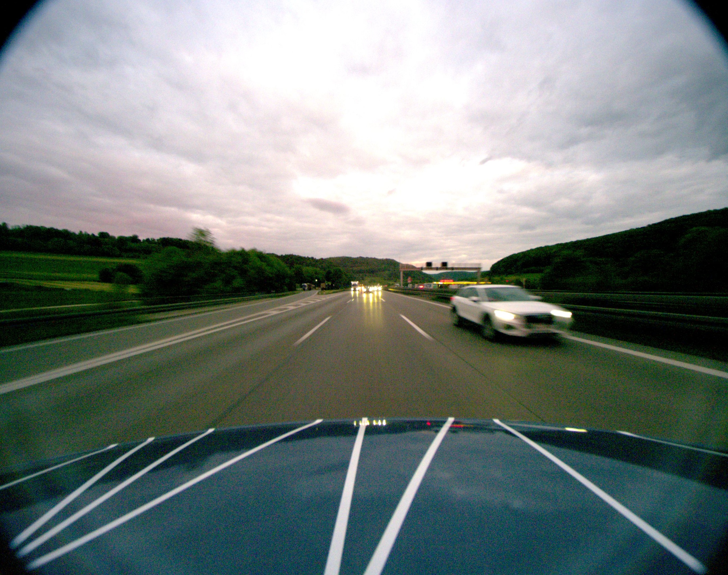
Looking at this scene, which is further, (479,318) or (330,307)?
(330,307)

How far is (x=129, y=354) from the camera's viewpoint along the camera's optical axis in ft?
22.9

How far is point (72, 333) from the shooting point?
32.3 feet

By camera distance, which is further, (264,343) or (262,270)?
(262,270)

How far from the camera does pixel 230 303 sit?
85.9 feet

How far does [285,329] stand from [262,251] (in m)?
49.1

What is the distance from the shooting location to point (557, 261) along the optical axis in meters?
51.7

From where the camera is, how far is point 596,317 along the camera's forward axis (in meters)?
7.69

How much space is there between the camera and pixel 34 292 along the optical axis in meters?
78.2

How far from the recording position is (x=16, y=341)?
341 inches

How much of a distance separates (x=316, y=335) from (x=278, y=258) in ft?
236

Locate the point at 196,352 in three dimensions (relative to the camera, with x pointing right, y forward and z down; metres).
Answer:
(-4.65, 7.02, 1.70)

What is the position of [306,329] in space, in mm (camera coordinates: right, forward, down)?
(-2400, 10450, 1591)

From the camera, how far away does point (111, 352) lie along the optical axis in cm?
729

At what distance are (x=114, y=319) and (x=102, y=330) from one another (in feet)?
8.49

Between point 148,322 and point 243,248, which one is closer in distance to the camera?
point 148,322

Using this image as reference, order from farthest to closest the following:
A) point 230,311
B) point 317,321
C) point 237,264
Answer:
point 237,264 > point 230,311 > point 317,321

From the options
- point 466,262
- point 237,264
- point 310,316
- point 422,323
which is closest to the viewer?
point 422,323

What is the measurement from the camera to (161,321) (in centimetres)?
1426

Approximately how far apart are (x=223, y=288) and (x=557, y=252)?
209ft

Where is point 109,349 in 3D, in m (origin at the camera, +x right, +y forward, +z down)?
(-7.65, 7.64, 1.75)

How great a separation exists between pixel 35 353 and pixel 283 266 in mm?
62209

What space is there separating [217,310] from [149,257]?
41.4 meters
